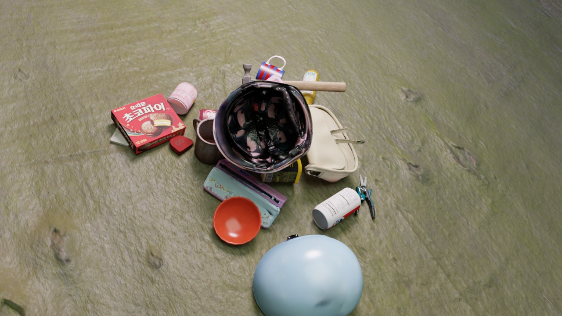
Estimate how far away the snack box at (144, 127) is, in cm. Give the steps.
Endpoints: (123, 140), (179, 117)
Physical span ~ 16.9 cm
Span in pixels = sqrt((179 - 123)**2 + (140 - 117)**2) = 61 px
Focal length ~ 400 px
Distance = focal length * physical span / span in pixels = 400 * 16.9 / 61 = 110.8 cm
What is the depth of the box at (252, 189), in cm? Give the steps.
Endpoints: (210, 170), (278, 215)
Physical span ~ 21.9 cm
Span in pixels = sqrt((278 - 210)**2 + (215 - 170)**2) = 82 px
Distance = focal length * physical span / span in pixels = 400 * 21.9 / 82 = 106.8 cm
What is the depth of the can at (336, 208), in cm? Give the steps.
Endpoints: (314, 222), (358, 195)
Physical span ~ 14.5 cm
Span in pixels = sqrt((358 - 314)**2 + (222 - 195)**2) = 52 px
Distance = focal length * physical span / span in pixels = 400 * 14.5 / 52 = 111.5 cm
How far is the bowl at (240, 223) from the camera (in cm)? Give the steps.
Endpoints: (212, 220), (261, 220)
Physical span ~ 12.5 cm
Span in pixels = 261 - 212 = 49 px
Distance = focal length * physical span / span in pixels = 400 * 12.5 / 49 = 102.0 cm
